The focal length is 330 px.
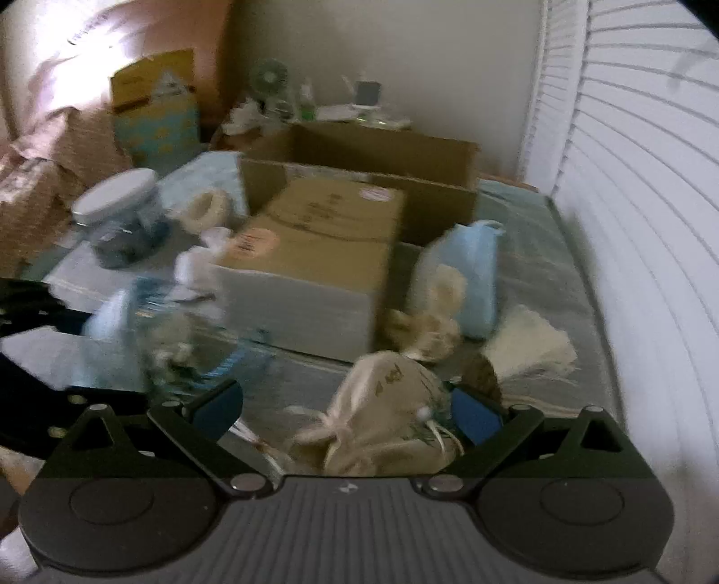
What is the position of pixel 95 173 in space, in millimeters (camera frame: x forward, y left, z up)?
(600, 621, 334)

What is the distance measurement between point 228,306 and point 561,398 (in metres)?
0.215

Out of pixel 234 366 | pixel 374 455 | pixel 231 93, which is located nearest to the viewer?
pixel 374 455

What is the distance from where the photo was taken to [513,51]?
1.995 ft

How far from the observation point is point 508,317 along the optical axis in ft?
0.706

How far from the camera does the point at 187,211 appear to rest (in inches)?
10.53

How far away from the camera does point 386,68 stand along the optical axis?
0.762 metres

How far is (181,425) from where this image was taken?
0.076m

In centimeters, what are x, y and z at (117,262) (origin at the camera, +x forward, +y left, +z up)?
(27.9, 23.2, 4.8)

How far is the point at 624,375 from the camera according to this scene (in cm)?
18.2

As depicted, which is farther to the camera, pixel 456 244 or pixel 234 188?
pixel 234 188

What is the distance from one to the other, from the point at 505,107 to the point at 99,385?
1.016 meters

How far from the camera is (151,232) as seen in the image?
288 millimetres

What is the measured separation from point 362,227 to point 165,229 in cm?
23.3

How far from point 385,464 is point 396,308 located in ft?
0.424

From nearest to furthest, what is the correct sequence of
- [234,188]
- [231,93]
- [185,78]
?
[234,188] < [185,78] < [231,93]

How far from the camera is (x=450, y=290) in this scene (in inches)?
6.25

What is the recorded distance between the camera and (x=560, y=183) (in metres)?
0.385

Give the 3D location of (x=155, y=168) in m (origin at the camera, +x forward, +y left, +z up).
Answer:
(0.703, 0.495, 0.363)

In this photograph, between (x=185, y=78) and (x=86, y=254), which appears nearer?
(x=86, y=254)

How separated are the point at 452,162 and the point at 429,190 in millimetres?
130

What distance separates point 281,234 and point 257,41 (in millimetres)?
1009

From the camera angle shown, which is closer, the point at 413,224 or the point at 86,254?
the point at 413,224
